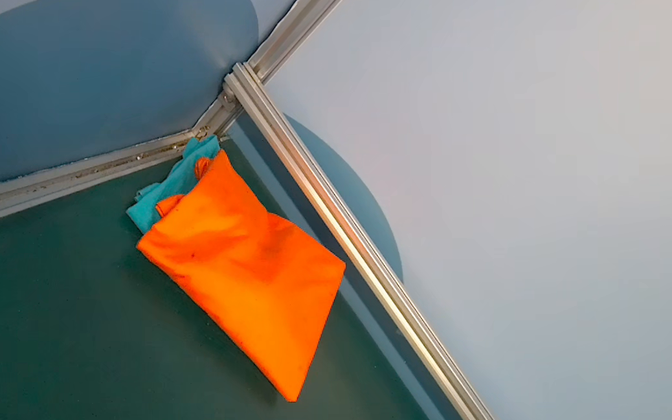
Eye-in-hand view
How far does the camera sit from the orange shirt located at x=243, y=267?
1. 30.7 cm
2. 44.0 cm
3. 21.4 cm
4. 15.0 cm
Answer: 2
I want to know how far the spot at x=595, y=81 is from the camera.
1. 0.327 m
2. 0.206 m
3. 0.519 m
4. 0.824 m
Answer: 3
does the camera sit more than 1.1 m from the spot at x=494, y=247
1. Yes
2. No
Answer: 2
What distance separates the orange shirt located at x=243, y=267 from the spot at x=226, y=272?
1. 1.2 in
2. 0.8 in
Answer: 2
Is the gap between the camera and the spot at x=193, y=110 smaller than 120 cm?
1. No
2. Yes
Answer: 2
